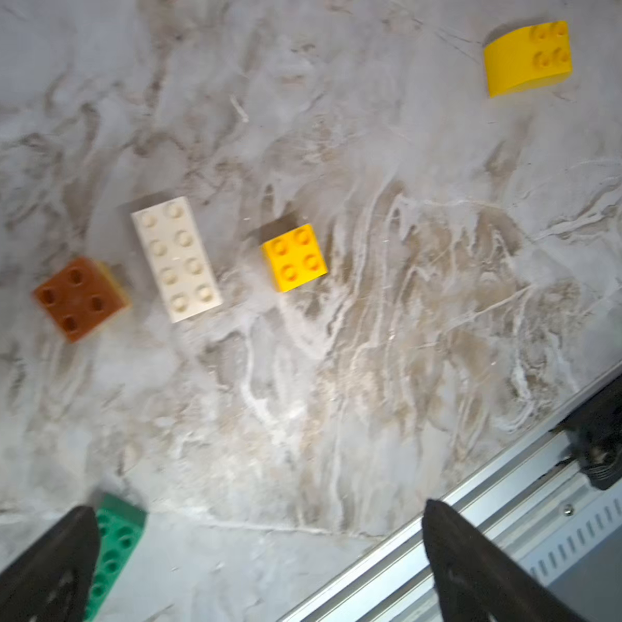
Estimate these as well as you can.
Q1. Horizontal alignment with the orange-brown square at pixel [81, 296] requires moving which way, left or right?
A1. left

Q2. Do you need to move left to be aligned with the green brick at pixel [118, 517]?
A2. yes

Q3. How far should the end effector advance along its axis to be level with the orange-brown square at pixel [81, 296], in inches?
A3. 4.1

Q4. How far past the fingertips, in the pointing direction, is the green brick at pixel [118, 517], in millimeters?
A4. 79

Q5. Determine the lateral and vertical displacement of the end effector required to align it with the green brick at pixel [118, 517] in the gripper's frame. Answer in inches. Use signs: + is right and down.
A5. (-3.4, 4.3)

